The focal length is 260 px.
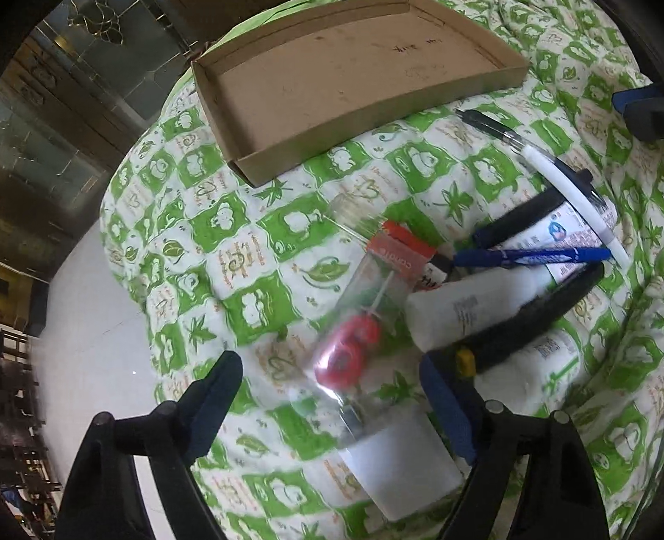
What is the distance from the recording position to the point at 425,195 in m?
0.152

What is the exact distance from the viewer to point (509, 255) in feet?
0.386

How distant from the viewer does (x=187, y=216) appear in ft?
0.588

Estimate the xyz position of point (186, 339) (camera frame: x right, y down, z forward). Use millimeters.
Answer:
(-99, 46, 153)

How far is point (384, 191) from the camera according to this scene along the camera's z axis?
0.513 feet

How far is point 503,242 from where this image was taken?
0.131m

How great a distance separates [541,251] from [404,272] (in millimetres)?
88

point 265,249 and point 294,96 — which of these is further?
point 294,96

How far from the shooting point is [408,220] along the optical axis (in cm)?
14.9

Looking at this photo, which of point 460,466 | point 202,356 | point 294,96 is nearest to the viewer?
point 460,466

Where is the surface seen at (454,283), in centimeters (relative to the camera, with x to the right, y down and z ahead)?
(5.5, 0.6, 10.9)

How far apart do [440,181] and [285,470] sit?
0.201 metres

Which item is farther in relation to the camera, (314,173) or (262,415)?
(314,173)

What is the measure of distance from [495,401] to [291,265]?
0.125 meters

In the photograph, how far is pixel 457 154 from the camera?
0.157 meters

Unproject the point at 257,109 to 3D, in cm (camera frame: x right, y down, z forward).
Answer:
(-6.7, -14.7, 19.8)

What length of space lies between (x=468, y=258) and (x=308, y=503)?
6.52 inches

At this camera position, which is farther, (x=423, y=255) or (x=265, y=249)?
(x=265, y=249)

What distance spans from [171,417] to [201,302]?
0.350 ft

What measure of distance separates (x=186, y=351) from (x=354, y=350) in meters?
0.115

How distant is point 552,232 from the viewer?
123mm

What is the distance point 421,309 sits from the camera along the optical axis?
110mm

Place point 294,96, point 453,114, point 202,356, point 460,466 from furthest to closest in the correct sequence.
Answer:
point 294,96, point 453,114, point 202,356, point 460,466
